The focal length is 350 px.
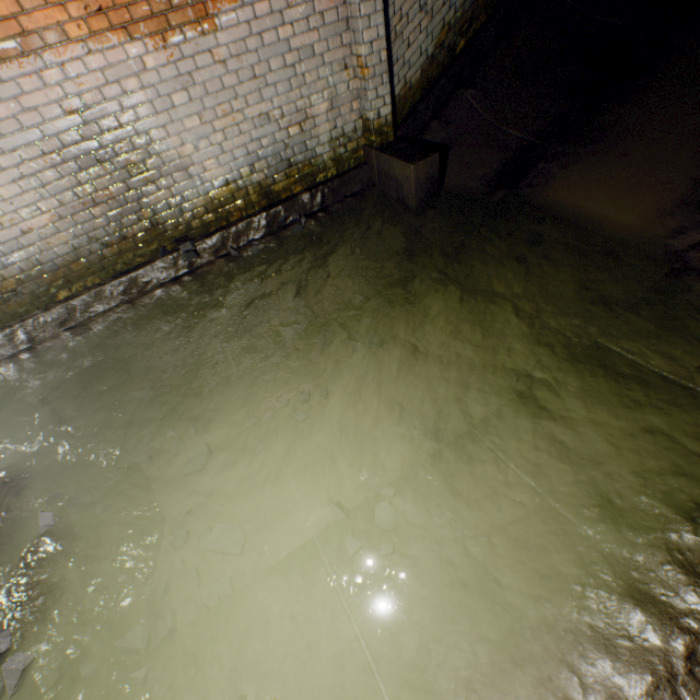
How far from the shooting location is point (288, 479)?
2.57 m

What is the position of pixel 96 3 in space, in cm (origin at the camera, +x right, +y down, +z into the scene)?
(-179, -245, 247)

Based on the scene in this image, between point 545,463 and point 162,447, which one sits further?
point 162,447

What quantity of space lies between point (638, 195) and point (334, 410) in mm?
3184

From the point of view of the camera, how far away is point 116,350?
348 cm

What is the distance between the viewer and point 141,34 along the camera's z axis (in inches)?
105

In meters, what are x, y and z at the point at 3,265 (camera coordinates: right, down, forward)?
(-3.06, -0.75, 3.09)

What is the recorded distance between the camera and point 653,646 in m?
1.36

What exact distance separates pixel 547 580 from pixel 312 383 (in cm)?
208

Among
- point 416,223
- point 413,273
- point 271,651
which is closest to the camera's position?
point 271,651

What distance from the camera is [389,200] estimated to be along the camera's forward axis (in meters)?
4.25

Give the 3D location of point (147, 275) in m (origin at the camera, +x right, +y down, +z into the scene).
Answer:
(-2.11, -0.78, 3.64)

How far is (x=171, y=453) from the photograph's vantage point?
2.91 meters

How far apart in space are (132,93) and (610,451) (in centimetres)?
435

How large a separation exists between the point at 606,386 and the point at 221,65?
400 centimetres

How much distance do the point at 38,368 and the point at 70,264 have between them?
105 cm

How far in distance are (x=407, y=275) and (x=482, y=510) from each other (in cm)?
235

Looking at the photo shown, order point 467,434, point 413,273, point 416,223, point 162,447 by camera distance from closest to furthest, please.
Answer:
point 467,434
point 162,447
point 413,273
point 416,223

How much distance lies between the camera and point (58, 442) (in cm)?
277

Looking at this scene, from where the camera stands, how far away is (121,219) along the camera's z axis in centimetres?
333

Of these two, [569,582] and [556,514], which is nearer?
[569,582]

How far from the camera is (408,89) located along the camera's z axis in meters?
3.98

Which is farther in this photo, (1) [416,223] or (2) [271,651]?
(1) [416,223]
